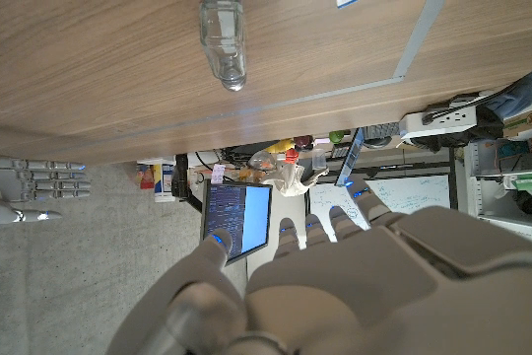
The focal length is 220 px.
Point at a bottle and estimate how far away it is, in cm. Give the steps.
Position in the image: (223, 39)
Edge pixels: (203, 46), (244, 44)
Span in the image = sqrt((244 - 203)^2 + (46 - 44)^2) = 41 px
Physical span ≈ 3.8 cm
Distance from the camera = focal length * physical span / span in the image = 220 * 3.8 / 41 = 20.4 cm
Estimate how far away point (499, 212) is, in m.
1.736
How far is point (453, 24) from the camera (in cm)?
24.5
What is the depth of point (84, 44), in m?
0.243
